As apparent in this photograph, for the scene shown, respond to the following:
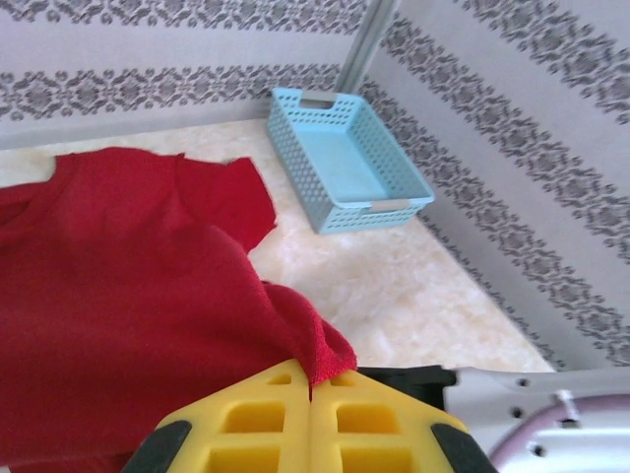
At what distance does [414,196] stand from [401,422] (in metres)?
0.653

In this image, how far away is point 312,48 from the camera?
733 mm

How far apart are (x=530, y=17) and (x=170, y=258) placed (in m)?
0.614

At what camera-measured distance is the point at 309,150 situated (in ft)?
2.469

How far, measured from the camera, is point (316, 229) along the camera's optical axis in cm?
62.6

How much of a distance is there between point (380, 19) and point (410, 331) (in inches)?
23.07

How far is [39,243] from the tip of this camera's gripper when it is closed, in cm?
45.8

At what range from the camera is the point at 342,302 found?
56.0 cm

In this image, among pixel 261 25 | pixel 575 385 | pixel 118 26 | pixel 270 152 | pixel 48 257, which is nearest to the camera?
pixel 575 385

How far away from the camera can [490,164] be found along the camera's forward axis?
0.674 metres

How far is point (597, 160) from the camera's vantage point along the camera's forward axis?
21.81 inches

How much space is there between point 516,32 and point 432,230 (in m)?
0.374

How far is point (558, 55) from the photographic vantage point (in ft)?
1.811

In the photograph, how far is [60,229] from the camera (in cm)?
45.1

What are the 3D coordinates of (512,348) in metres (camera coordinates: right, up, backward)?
(0.328, -0.174, -0.617)

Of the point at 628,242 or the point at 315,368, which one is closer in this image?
the point at 315,368

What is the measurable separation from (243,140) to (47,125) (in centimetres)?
30.3

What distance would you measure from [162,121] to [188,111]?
0.049m

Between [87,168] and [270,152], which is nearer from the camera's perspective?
[87,168]

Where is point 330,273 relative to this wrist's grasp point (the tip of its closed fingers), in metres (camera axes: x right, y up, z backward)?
(0.032, -0.016, -0.493)

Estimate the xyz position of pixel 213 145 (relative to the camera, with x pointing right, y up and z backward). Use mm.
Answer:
(-166, 164, -674)

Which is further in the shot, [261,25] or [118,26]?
[261,25]

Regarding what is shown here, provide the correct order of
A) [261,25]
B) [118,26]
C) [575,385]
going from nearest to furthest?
[575,385]
[118,26]
[261,25]

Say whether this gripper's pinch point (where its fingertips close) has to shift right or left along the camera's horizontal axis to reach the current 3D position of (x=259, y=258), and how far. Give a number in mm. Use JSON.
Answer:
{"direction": "left", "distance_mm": 71}

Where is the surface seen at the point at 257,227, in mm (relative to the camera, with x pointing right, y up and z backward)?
(-76, 19, -581)

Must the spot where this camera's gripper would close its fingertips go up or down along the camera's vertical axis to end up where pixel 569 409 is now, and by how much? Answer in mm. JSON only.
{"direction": "down", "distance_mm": 51}

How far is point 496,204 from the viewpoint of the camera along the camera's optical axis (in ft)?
2.253
